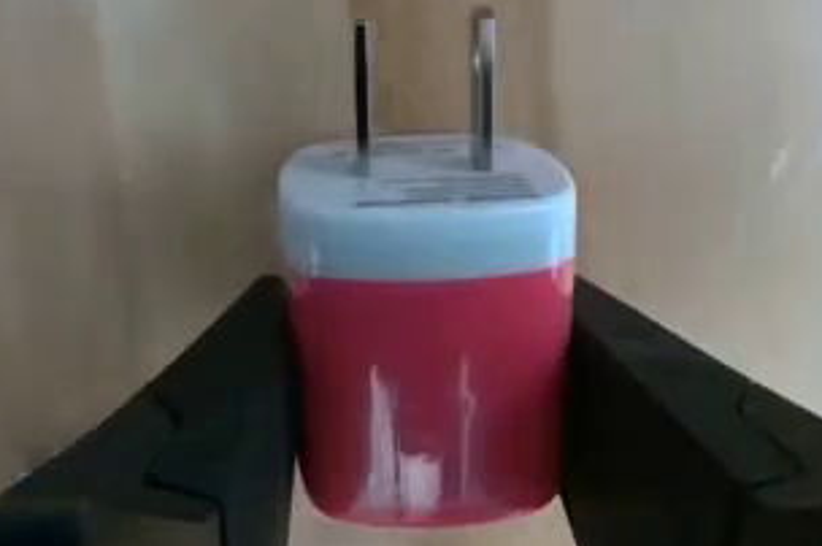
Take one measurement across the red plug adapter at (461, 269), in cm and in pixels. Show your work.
Actual span ≈ 2.7 cm
Edges: (294, 283), (571, 260)
Span in the image = √((571 - 294)² + (283 - 260)²) = 278 px
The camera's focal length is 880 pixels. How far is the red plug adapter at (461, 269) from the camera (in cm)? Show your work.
Depth = focal length × actual span / span in the image = 880 × 2.7 / 278 = 8.5 cm
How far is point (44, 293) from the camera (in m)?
0.117
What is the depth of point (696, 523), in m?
0.066
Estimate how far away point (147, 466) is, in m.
0.062
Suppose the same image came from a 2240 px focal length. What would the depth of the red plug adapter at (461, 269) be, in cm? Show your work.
Depth = focal length × actual span / span in the image = 2240 × 2.7 / 278 = 21.8 cm
